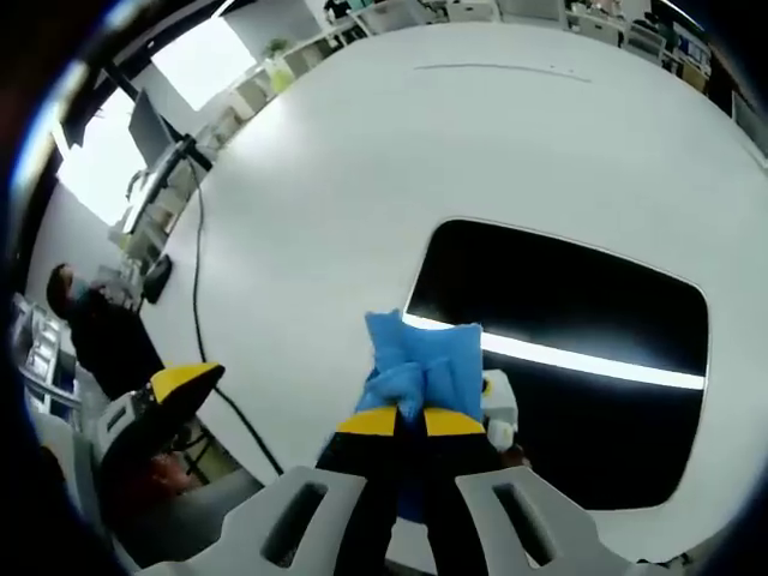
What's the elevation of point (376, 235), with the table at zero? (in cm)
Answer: Its height is 0.0cm.
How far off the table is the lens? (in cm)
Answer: It's 14.5cm up.
